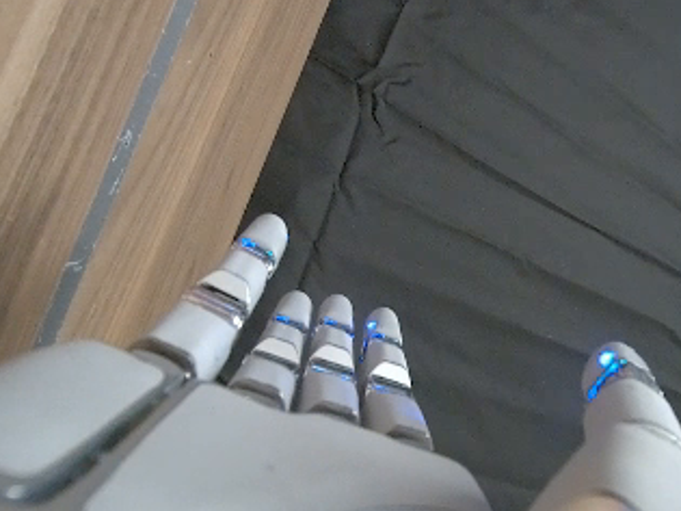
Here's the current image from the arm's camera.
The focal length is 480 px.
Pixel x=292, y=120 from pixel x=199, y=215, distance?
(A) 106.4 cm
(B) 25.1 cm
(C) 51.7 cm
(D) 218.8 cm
B

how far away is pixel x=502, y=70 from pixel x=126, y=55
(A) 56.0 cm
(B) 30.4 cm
A

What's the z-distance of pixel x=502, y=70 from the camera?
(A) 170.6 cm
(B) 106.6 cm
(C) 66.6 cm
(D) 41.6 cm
C

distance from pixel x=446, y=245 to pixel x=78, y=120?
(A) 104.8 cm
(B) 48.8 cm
B

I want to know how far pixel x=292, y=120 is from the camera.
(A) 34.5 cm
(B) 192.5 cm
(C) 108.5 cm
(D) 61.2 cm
D

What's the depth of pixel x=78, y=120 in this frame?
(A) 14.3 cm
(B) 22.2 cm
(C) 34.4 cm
B

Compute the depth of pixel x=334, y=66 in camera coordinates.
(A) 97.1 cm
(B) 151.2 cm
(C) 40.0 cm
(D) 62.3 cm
D

